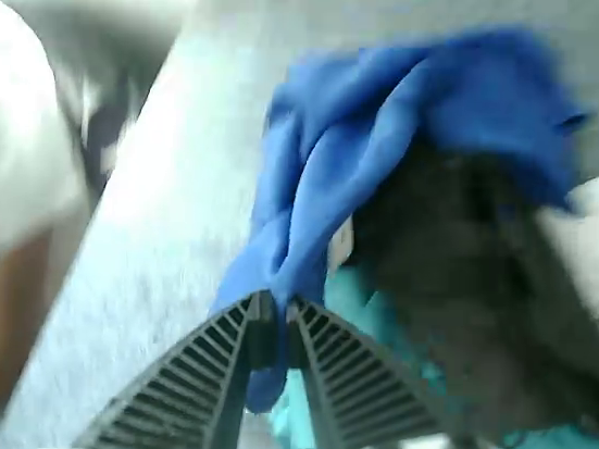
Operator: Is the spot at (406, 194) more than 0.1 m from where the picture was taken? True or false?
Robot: true
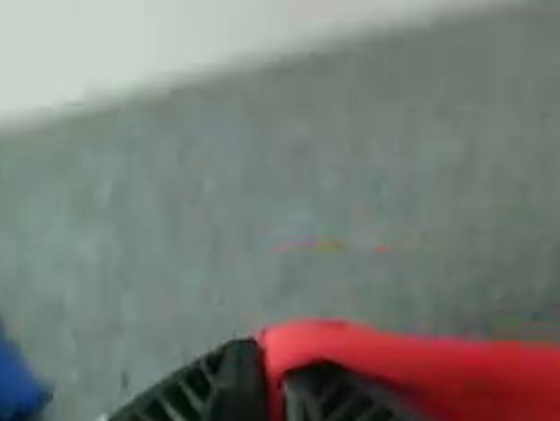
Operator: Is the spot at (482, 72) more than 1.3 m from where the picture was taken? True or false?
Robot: false
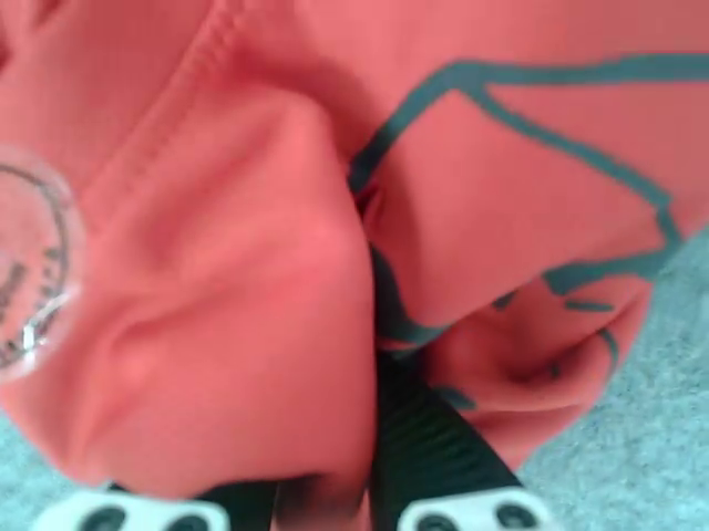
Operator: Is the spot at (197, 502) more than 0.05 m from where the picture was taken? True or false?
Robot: true
